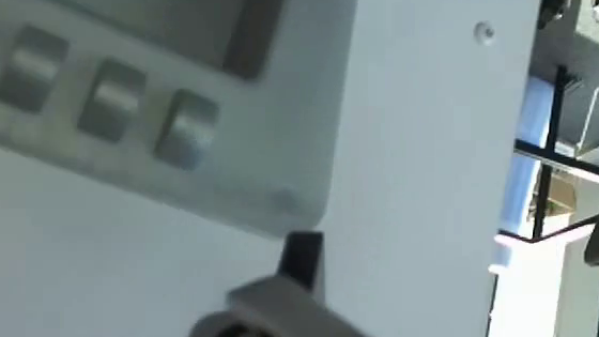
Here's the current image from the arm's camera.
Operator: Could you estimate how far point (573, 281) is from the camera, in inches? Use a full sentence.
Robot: The distance from the camera to point (573, 281) is 133.4 in.
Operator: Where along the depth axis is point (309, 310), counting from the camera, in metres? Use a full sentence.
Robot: The range from the camera to point (309, 310) is 0.112 m.
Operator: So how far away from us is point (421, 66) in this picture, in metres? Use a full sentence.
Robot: From the lens, point (421, 66) is about 0.232 m away.
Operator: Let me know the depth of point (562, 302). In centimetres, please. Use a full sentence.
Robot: The depth of point (562, 302) is 338.1 cm.
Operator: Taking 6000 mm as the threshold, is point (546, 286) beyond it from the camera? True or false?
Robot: False
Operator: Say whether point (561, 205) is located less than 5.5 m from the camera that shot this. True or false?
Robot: True
